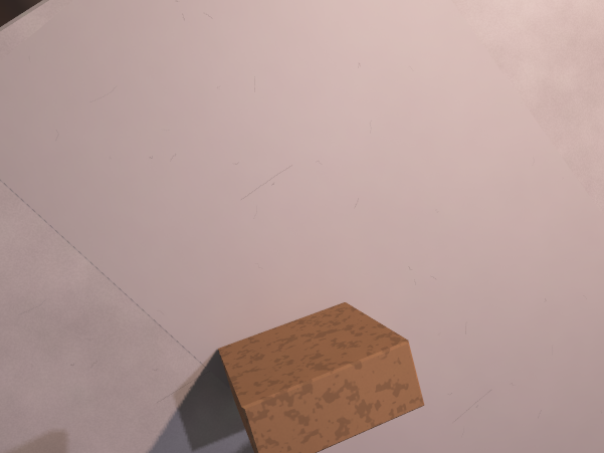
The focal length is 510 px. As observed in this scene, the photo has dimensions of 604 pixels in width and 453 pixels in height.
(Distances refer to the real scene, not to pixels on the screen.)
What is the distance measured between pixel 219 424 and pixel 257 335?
0.148ft

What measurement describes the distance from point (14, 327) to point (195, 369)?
76mm

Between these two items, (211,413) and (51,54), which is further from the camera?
(211,413)

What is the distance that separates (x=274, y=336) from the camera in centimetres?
22.5

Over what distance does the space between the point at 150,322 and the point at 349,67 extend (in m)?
0.15

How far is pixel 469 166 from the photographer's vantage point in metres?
0.26

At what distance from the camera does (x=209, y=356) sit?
0.755 ft

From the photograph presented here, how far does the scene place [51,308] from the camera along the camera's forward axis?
210 mm

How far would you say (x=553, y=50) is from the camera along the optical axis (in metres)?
0.27

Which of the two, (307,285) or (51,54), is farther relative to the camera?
(307,285)

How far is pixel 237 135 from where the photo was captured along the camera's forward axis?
0.741ft

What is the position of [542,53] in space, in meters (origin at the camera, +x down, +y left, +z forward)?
(-0.090, -0.126, 0.268)

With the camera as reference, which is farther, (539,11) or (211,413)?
(539,11)

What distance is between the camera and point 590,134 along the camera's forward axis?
280mm

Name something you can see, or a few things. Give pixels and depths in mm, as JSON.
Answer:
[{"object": "box", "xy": [319, 383], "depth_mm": 176}]

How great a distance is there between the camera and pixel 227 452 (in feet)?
0.78

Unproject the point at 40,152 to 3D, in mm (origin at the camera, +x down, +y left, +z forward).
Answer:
(-30, 105, 204)

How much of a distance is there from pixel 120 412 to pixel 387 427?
13.0cm
